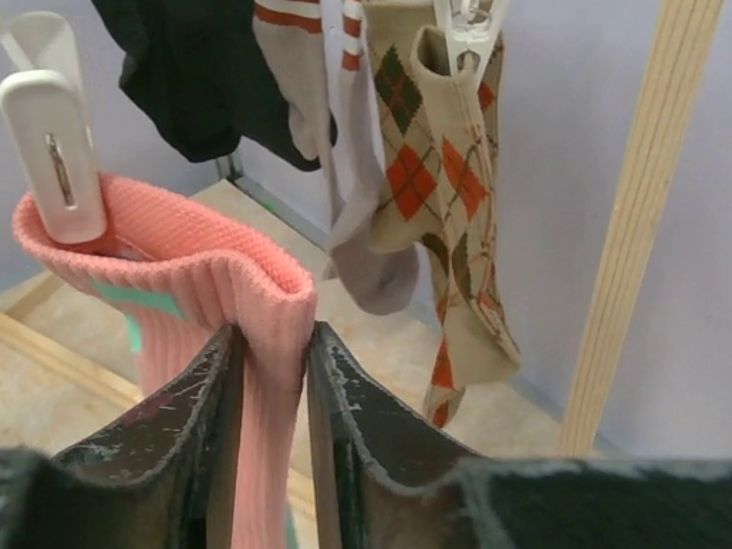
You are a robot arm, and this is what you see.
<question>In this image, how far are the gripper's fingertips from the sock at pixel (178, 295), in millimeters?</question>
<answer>26</answer>
